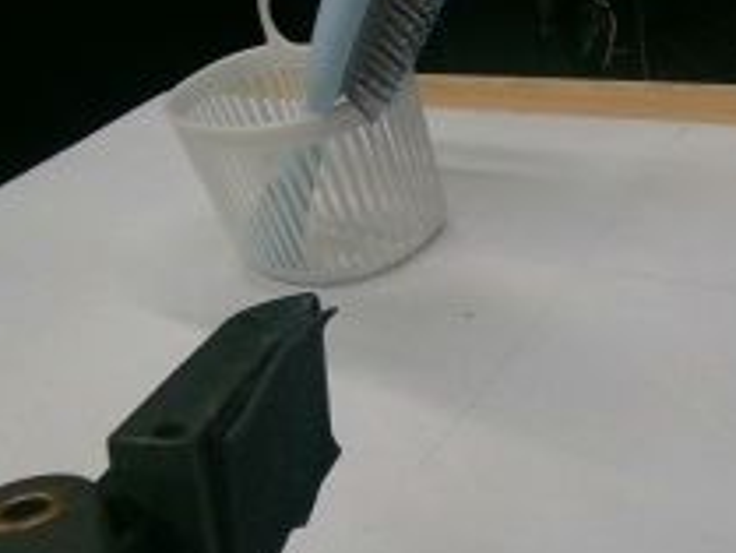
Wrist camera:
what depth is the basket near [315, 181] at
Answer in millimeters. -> 369 millimeters
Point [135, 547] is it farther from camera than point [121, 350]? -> no
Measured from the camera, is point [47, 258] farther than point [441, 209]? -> yes
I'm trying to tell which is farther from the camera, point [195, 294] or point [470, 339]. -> point [195, 294]
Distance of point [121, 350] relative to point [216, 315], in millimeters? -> 49 millimeters
